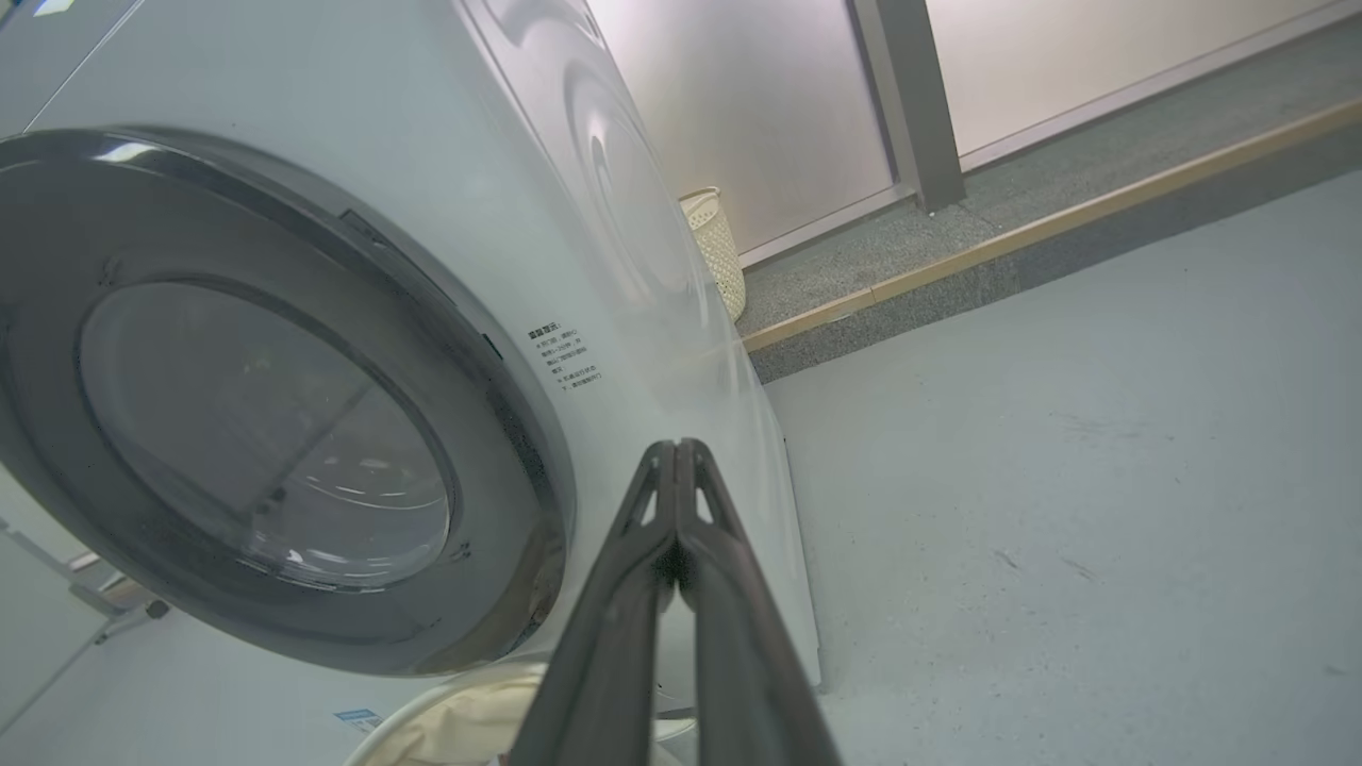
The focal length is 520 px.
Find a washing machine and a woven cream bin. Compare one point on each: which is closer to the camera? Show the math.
Washing machine: pixel (366, 328), depth ~ 30.0 cm
Woven cream bin: pixel (702, 209), depth ~ 94.9 cm
Comparison: 30.0 < 94.9
Closer: washing machine
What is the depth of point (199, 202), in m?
0.263
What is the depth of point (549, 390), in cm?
35.2
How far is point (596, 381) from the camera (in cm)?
34.5
